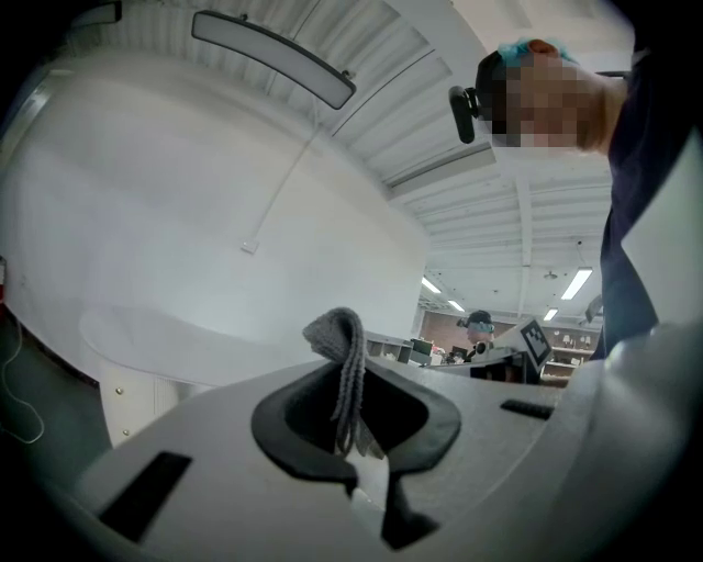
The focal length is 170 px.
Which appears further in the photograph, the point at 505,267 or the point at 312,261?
the point at 505,267

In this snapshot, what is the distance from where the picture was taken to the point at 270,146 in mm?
919

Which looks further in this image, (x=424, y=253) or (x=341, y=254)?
(x=424, y=253)

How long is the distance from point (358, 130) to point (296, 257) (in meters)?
1.174

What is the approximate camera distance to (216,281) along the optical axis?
80.6 cm

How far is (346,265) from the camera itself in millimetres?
1345

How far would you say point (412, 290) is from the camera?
76.27 inches

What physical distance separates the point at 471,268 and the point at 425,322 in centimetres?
315.4

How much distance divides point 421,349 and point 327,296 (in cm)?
279.8

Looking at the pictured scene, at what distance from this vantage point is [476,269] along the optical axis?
8.441 feet

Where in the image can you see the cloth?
[346, 368]

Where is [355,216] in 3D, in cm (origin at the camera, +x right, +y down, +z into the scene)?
(3.9, -54.5, 138.4)

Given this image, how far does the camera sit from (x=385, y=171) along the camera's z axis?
4.828 ft

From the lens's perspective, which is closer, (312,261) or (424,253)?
(312,261)

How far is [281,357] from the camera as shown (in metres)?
1.039

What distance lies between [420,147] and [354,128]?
1.855ft

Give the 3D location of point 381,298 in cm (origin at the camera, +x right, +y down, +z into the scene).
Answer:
(30.5, 18.4, 161.1)

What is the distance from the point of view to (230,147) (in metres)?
0.759
